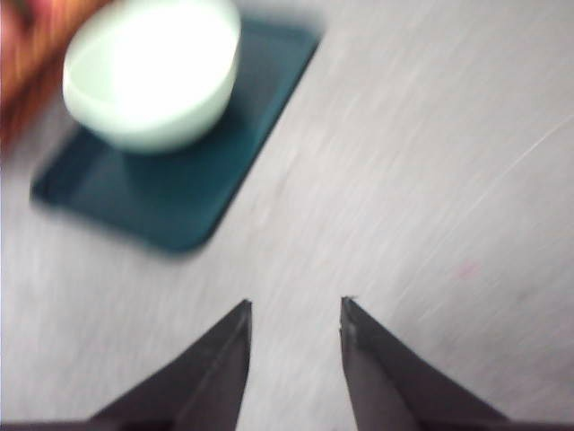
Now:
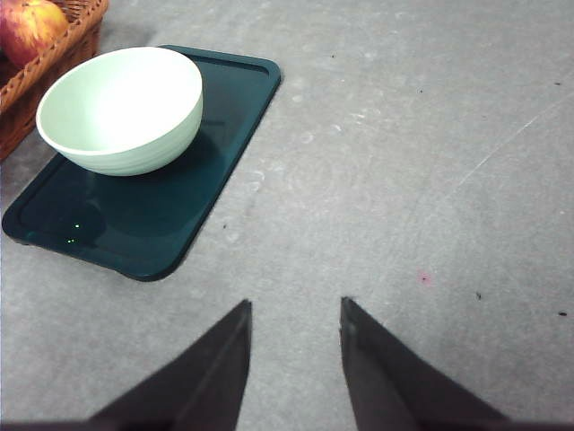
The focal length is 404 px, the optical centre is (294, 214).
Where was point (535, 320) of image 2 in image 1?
out of view
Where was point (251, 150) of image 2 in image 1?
[282, 126]
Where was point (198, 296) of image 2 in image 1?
[224, 281]
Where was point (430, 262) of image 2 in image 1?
[471, 256]
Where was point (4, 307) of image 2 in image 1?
[31, 283]
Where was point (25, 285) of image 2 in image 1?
[52, 261]
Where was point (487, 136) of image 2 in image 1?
[542, 117]
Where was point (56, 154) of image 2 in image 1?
[81, 129]
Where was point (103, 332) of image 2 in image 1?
[129, 313]
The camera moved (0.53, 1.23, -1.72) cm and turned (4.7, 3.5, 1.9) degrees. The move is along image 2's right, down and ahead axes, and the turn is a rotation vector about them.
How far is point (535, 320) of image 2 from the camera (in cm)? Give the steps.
Match in image 1: out of view, so can't triangulate
Depth ≈ 26.9 cm
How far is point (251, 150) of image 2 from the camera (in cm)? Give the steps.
Match in image 1: (282, 126)
Lens distortion: small
Corrected for the turn = (282, 126) rotated by (-4.7, -3.5, -1.9) degrees = (255, 161)
Shift in y = 161 - 150 = 11 px
Pixels from centre = 161 - 214 = -53 px
Depth = (focal length × move down - pixels from centre × move ahead) / shift = (404 × 1.23 - (-53) × (-1.72)) / 11 = (496.92 - 91.16) / 11 = 405.76 / 11 = 36.9 cm
